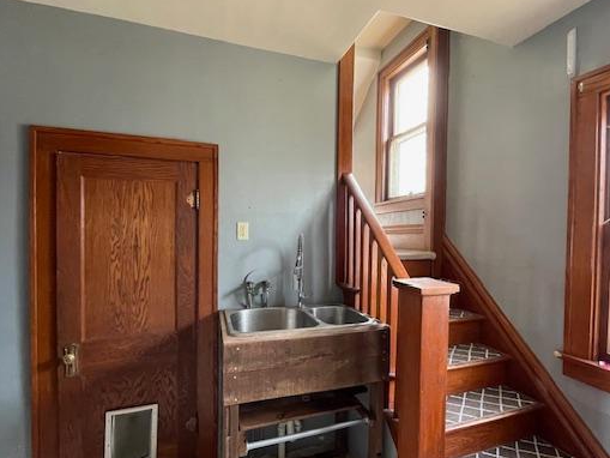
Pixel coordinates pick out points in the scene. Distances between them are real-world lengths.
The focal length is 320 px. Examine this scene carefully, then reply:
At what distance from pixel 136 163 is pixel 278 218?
0.87m

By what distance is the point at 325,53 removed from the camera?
2080 millimetres

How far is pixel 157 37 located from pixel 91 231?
114cm

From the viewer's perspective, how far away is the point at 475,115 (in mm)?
2253

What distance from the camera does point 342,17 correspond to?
174 cm

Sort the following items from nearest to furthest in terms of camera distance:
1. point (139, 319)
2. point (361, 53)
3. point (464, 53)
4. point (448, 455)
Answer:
point (448, 455), point (139, 319), point (464, 53), point (361, 53)

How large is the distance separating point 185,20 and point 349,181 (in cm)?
130

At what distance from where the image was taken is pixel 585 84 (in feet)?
5.07

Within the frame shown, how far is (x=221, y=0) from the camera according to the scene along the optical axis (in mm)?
1627

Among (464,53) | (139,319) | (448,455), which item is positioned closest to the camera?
(448,455)

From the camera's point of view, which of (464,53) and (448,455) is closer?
(448,455)

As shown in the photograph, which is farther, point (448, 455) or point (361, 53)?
point (361, 53)

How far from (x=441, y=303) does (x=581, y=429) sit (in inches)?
40.8

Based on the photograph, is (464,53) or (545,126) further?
(464,53)

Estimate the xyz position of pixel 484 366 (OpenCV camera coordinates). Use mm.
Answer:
(1033, 793, 1810)

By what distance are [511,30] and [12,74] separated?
104 inches

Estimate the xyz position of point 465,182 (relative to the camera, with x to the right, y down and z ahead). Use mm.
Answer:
(1165, -331, 2322)

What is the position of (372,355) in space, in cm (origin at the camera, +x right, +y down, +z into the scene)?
(34, 64, 159)

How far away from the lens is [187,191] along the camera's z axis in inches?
72.7

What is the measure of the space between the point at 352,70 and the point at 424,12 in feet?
2.04

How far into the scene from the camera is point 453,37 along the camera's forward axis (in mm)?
2480

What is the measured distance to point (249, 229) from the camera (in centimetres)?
199

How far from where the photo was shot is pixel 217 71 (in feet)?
6.36
